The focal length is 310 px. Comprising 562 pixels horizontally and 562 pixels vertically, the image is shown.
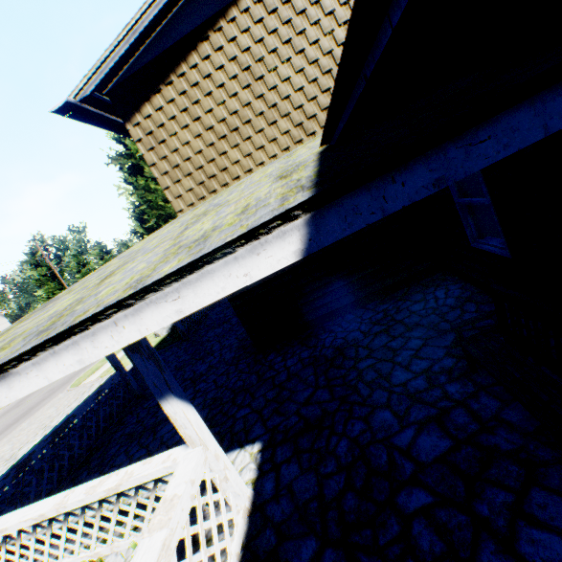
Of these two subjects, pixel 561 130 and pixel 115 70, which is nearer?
pixel 561 130

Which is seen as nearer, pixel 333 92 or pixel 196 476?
pixel 333 92

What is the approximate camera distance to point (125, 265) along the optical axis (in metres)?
4.12

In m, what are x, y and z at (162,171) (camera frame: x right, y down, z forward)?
(-2.75, -2.52, 7.10)

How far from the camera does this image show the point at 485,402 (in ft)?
11.5

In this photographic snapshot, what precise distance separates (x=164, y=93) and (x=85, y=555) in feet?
27.2

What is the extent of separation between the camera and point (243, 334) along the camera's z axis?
1019 centimetres

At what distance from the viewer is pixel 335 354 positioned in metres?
6.10

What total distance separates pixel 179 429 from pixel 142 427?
16.2 feet

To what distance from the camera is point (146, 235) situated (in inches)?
773

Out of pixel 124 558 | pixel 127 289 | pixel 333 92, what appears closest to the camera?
pixel 333 92

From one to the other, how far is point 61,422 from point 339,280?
24.2 feet

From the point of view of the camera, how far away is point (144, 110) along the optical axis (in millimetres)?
6786

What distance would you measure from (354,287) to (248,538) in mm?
5339

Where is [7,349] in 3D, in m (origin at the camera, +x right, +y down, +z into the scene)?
(-2.80, 0.71, 3.10)

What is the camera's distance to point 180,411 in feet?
11.1

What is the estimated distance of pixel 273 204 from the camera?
97.0 inches

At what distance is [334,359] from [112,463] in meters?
5.24

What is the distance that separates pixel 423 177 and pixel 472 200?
3.08 meters

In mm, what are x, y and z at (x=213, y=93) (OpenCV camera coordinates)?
(-1457, -4003, 6583)

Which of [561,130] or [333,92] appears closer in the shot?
[333,92]

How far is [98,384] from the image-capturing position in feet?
46.1

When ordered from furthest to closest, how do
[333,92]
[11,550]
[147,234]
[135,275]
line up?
[147,234] > [11,550] > [135,275] > [333,92]
